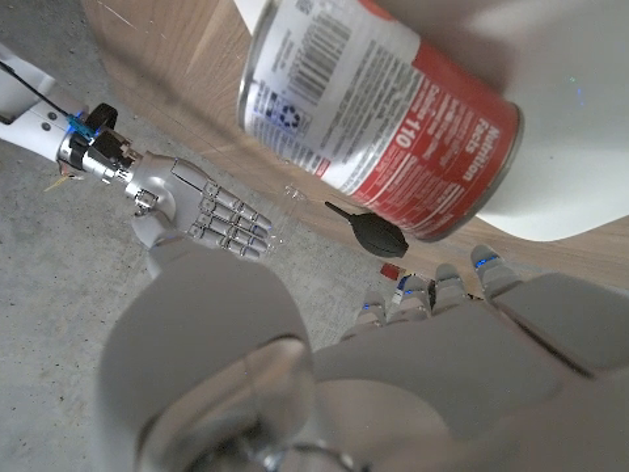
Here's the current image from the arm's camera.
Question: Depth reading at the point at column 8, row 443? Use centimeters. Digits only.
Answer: 70.9

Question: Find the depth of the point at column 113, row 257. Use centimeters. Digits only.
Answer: 76.9

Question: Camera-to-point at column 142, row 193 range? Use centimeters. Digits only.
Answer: 38.5

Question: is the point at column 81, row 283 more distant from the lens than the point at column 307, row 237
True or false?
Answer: false

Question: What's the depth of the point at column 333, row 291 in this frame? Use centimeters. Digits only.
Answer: 117.8

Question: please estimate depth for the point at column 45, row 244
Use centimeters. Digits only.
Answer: 69.5

